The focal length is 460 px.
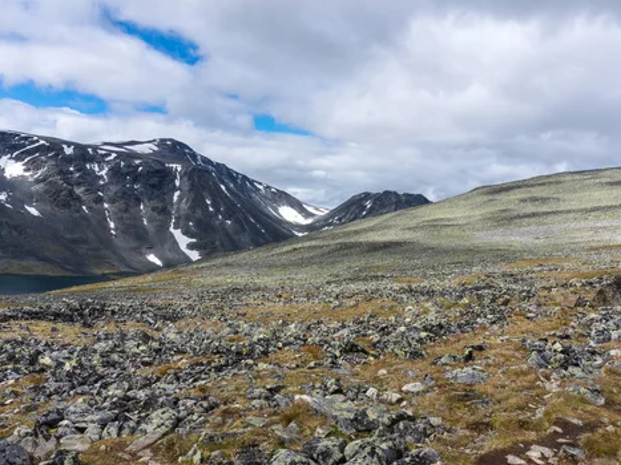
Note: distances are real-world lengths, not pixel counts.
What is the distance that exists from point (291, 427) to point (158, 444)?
11.7 ft

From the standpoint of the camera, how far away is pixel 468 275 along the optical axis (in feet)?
185

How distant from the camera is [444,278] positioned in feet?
199

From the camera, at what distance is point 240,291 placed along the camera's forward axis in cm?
6757

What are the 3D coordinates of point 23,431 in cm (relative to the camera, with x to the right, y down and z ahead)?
(-800, 557, 1316)

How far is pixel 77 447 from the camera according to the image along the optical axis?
1249 cm

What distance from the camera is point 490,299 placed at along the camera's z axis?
34.7 meters

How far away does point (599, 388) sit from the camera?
14.3m

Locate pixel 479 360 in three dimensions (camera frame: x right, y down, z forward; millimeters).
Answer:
(7139, 5433, 18958)

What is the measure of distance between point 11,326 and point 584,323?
1535 inches

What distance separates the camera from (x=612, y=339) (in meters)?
21.0

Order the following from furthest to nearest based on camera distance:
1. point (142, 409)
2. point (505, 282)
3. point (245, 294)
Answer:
point (245, 294) > point (505, 282) > point (142, 409)

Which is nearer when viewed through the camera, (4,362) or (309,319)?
(4,362)

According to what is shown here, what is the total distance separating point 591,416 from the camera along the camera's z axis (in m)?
12.5

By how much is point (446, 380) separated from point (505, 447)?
5.79m

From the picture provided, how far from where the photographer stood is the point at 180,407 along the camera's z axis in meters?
14.6

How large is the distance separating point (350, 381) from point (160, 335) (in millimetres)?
17700

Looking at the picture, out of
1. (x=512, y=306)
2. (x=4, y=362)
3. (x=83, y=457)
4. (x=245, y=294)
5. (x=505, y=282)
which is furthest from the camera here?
(x=245, y=294)

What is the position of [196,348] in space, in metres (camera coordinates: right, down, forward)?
(-6.04, 6.20, 24.59)

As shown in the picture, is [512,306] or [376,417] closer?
[376,417]

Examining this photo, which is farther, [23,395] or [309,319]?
[309,319]

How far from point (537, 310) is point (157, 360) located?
76.0ft

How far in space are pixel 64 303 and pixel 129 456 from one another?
145 feet
